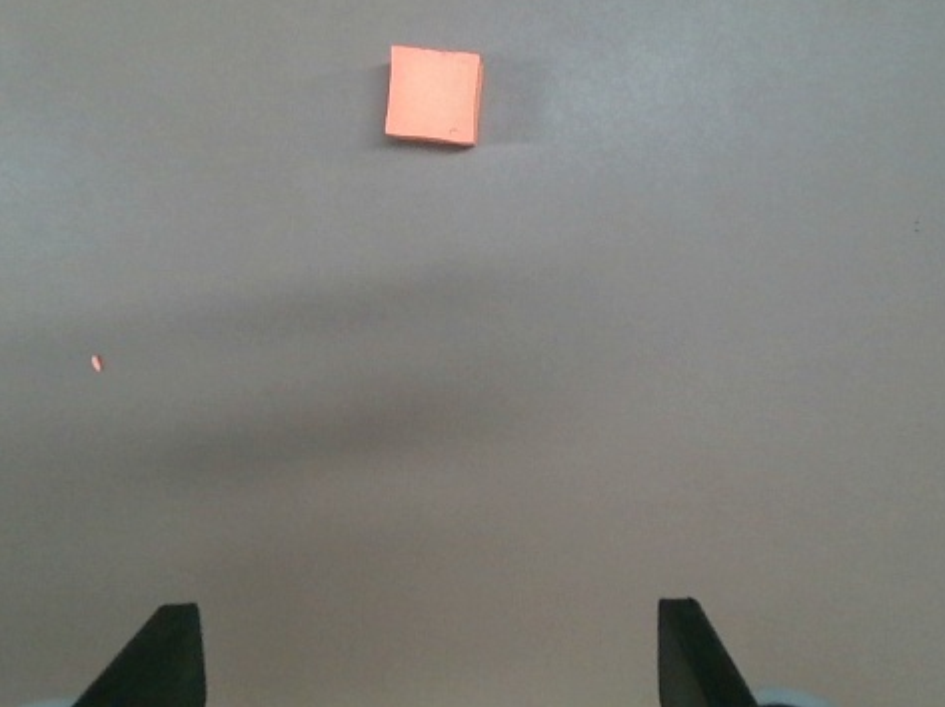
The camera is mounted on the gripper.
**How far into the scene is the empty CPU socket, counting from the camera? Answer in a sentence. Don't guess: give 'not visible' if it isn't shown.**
not visible

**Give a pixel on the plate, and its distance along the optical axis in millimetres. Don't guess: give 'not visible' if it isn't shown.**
not visible

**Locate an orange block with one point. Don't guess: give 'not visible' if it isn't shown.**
x=434, y=92

